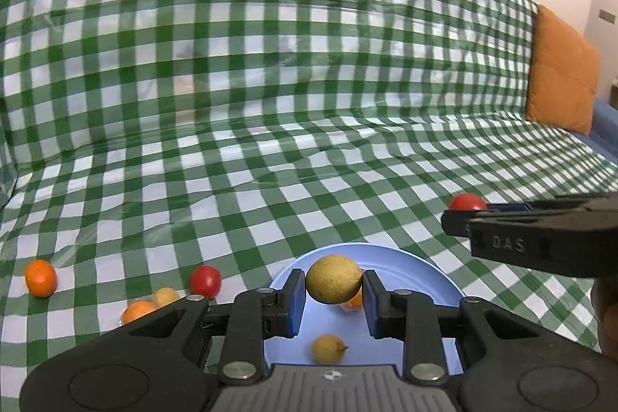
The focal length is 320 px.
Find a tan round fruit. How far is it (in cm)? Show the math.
Location: (333, 278)
Opposite edges: (333, 254), (333, 304)
Apparent span = 304 - 254 = 50 px
Physical span ≈ 2.3 cm
Depth = focal length * physical span / apparent span = 320 * 2.3 / 50 = 14.7 cm
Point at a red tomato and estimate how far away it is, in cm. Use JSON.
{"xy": [206, 280], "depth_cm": 28.0}
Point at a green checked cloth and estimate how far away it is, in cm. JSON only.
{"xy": [240, 94], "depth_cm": 51.4}
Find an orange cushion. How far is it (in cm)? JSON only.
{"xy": [564, 66], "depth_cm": 87.8}
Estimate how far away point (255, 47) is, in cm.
49.3
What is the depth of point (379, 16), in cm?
57.4
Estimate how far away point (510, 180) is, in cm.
57.7
